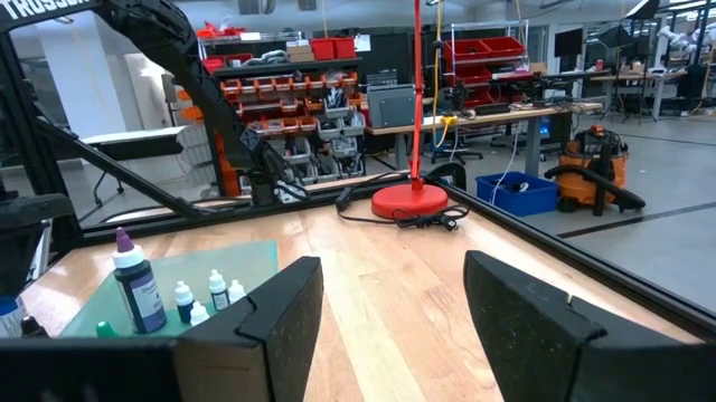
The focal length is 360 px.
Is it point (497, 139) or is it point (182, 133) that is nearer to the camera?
point (182, 133)

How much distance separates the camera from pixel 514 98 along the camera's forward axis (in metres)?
3.296

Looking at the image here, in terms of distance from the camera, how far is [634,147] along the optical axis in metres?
4.086

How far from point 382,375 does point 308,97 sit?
2131 millimetres

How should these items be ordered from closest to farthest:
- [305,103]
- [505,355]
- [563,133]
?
[505,355]
[305,103]
[563,133]

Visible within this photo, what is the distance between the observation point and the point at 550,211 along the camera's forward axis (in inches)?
104.11

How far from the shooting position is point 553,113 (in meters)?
2.560

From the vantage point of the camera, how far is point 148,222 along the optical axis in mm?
708

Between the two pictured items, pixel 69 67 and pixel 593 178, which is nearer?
pixel 593 178

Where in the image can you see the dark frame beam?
(46, 9)

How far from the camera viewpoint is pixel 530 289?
0.255 feet

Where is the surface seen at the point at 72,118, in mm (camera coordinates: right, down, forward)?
(-3362, -988, 4190)

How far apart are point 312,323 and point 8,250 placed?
1.280 ft

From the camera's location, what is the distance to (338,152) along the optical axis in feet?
7.534

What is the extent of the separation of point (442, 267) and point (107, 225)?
2.135 ft

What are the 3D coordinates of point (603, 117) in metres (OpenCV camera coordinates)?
(3.428, -1.201, 5.033)

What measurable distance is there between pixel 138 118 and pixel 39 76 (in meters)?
1.035

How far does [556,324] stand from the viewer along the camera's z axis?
0.064m
